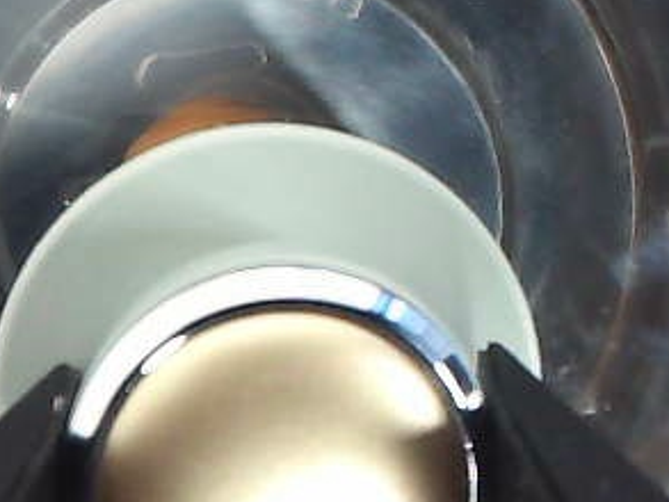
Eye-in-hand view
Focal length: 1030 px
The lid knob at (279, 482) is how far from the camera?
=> 105 mm.
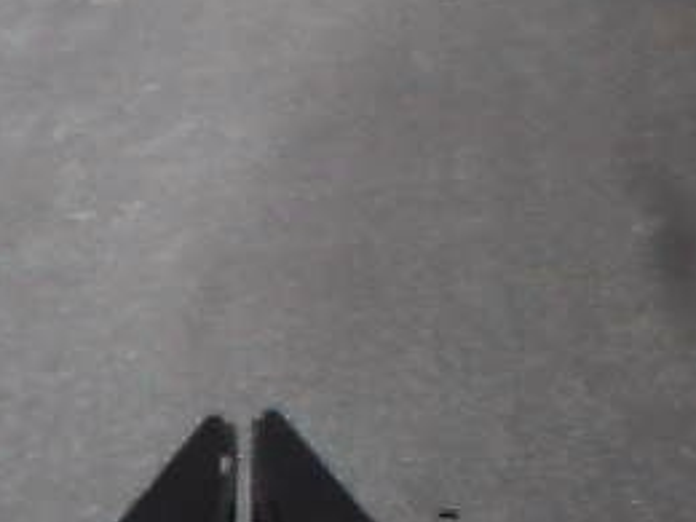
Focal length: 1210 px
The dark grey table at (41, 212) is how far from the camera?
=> 391 mm.
